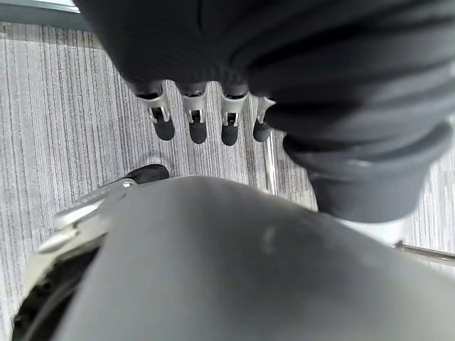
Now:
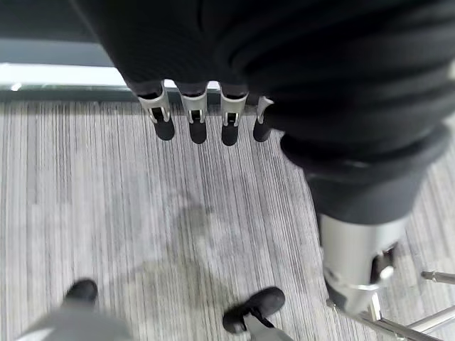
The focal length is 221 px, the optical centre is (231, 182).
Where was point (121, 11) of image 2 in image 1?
on the gripper
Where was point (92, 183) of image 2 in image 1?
out of view
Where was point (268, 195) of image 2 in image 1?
[198, 152]
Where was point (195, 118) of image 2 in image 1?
on the gripper
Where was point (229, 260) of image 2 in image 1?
hidden
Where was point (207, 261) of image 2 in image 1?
hidden
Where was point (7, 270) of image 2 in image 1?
out of view
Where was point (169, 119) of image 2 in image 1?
on the gripper
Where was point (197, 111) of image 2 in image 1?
on the gripper
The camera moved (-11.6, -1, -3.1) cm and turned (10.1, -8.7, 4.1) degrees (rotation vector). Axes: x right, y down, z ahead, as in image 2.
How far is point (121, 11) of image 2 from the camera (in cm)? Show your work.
Same point in image 1: it moves with the camera, so can't triangulate
Estimated depth ≈ 6.2 cm
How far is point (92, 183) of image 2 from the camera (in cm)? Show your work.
Same point in image 1: out of view, so can't triangulate
Estimated depth ≈ 58.2 cm
